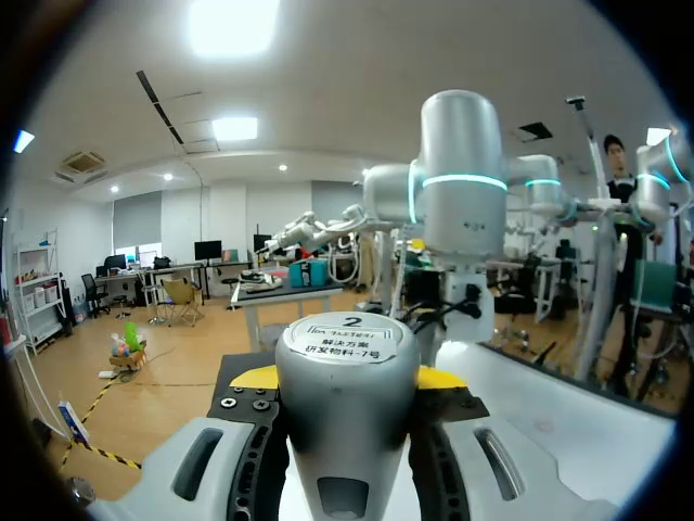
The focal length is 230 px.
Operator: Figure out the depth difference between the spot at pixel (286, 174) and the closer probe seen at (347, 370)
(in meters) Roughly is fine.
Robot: Approximately 4.3 m
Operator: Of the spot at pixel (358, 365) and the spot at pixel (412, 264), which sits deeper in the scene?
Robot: The spot at pixel (412, 264)
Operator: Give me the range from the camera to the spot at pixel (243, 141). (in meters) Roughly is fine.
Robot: Approximately 2.8 m
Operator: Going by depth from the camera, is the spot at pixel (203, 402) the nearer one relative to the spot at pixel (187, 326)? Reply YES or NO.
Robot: YES
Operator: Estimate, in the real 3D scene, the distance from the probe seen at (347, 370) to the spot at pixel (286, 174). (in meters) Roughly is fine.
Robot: Approximately 4.9 m
